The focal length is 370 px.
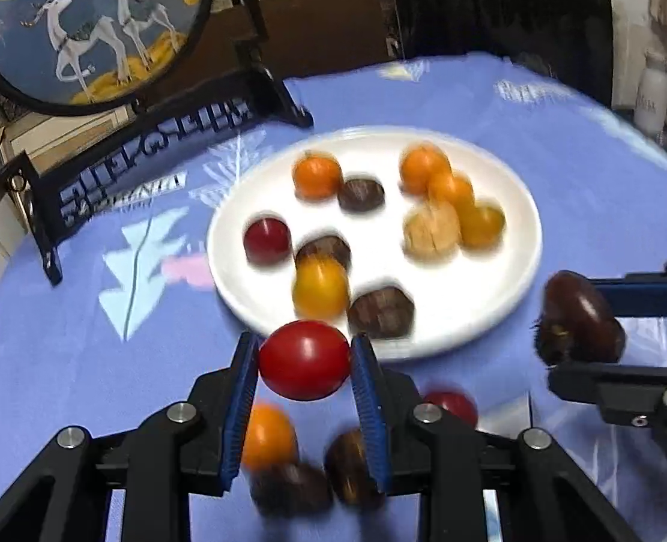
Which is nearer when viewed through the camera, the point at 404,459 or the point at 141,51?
the point at 404,459

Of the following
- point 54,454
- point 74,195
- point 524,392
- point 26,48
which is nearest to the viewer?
point 54,454

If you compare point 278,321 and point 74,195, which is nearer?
point 278,321

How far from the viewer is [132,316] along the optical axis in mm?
276

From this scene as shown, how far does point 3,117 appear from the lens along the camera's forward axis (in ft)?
2.978

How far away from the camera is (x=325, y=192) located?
12.68 inches

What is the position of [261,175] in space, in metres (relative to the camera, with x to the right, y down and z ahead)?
(-0.067, -0.089, 0.333)

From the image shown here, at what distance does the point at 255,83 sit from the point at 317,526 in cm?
50.8

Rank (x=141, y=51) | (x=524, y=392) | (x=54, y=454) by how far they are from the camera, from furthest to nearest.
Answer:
(x=141, y=51) → (x=524, y=392) → (x=54, y=454)

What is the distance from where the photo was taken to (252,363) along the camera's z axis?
0.107m

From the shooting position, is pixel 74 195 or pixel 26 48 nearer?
pixel 26 48

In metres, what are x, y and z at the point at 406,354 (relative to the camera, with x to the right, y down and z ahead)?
(0.038, 0.044, 0.188)

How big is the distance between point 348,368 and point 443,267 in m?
0.162

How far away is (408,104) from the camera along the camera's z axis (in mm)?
472

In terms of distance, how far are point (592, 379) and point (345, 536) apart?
0.138m

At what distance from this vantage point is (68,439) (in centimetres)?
5.9

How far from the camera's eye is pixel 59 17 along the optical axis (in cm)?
24.5

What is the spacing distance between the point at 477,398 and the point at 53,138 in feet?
4.628

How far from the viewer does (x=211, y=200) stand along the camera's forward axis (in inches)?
14.75

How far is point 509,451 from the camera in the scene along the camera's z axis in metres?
0.072

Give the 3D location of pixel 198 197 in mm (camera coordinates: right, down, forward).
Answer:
(-149, -80, 383)

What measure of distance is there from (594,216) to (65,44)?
0.569 metres

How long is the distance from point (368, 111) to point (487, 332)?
0.363 metres
